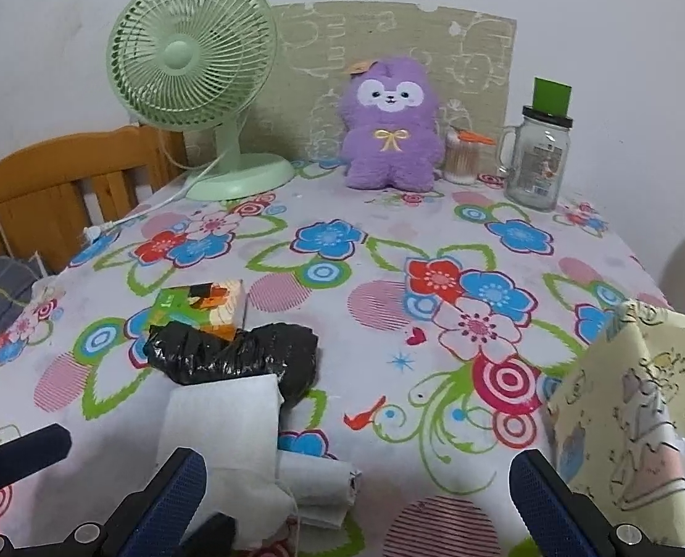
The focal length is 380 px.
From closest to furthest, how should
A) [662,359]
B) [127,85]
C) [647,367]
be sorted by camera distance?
[647,367] → [662,359] → [127,85]

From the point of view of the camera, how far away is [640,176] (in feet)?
1.753

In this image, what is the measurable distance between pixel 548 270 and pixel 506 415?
19.9 cm

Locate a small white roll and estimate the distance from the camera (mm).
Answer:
(319, 481), 156 mm

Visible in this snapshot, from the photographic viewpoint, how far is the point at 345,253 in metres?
0.368

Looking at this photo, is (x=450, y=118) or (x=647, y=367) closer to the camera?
(x=647, y=367)

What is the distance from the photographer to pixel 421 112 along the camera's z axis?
1.597 ft

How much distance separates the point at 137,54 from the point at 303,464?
0.480 m

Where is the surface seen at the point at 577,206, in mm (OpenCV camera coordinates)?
(367, -130, 515)

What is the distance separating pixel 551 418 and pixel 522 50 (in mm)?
562

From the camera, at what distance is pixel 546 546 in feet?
0.221

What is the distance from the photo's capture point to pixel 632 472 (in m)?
0.092

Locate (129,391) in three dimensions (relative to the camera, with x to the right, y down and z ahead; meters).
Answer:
(-0.150, 0.072, 0.227)

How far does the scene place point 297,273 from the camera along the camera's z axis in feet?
1.111

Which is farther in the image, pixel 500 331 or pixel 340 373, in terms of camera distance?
pixel 500 331

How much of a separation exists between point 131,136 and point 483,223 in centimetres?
62.0

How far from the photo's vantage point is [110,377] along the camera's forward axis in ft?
0.780

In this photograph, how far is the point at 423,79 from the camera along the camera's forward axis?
0.505 metres
